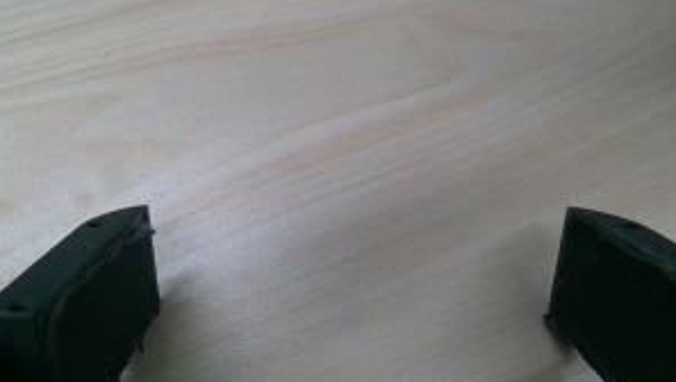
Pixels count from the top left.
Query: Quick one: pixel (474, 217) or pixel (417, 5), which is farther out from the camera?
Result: pixel (417, 5)
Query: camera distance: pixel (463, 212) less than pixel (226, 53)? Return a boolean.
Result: true
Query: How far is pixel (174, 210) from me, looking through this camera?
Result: 11.1 cm
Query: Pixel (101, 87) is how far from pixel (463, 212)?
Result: 9.7 cm
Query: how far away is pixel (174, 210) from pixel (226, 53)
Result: 4.9 cm
